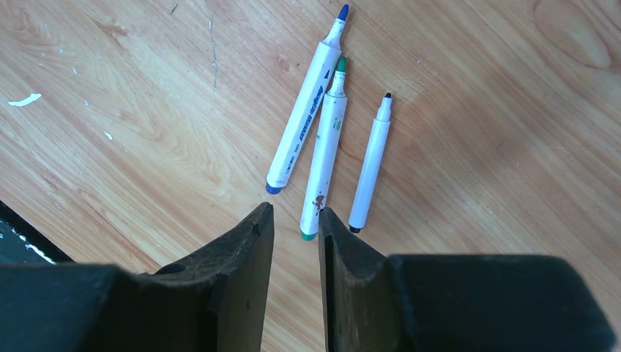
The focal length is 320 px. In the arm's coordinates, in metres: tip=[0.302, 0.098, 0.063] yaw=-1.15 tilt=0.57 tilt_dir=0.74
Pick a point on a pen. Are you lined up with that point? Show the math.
Pen: pixel (326, 56)
Going straight down, the gripper lands at: (311, 182)
Gap right in the image: about 0.009 m
Gap up in the image: about 0.069 m
Image right, in the arm's axes = (cos(yaw), sin(yaw)) = (cos(-1.15), sin(-1.15)) = (0.408, -0.913)
Image up, in the arm's axes = (-sin(yaw), cos(yaw)) = (0.913, 0.408)
Move = gap right * image right + gap up * image up = 0.009 * (0.408, -0.913) + 0.069 * (0.913, 0.408) = (0.067, 0.020) m
New position = tip + move = (0.302, 0.098) + (0.067, 0.020) = (0.369, 0.118) m
Length of the move = sqrt(0.067^2 + 0.020^2) = 0.070 m
Lined up (within 0.02 m)? 0.070 >= 0.02, so no
